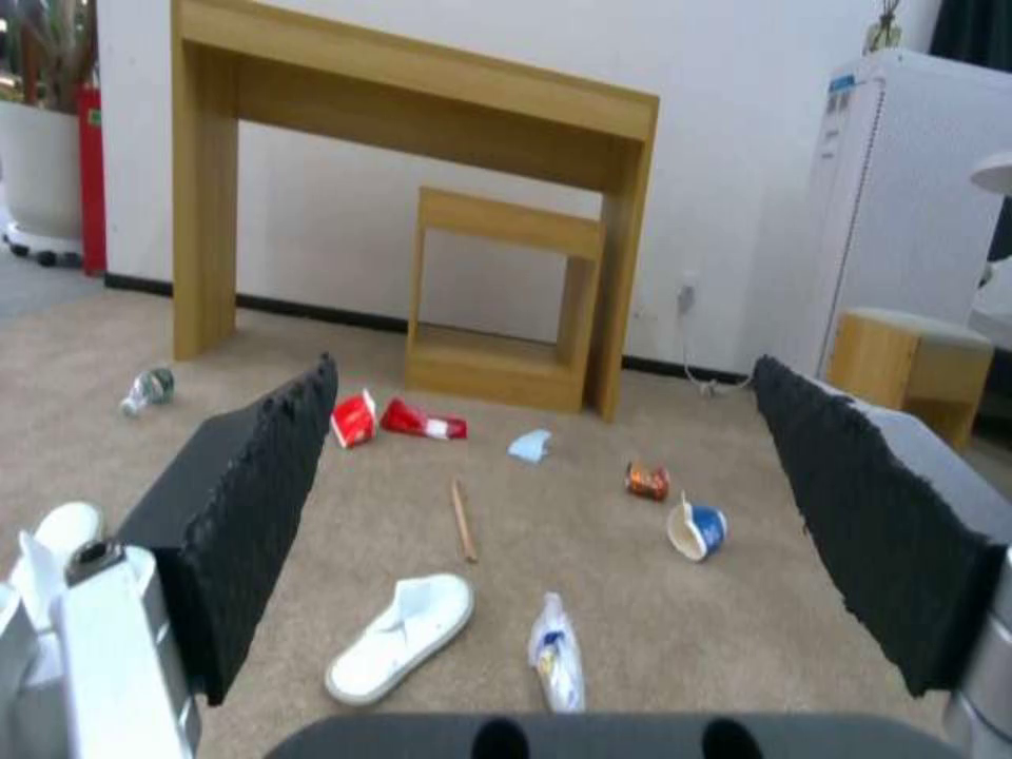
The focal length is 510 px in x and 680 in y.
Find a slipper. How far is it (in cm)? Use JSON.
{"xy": [430, 609], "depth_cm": 74.9}
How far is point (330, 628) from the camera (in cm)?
72.5
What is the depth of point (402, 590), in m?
0.752
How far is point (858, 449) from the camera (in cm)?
9.2
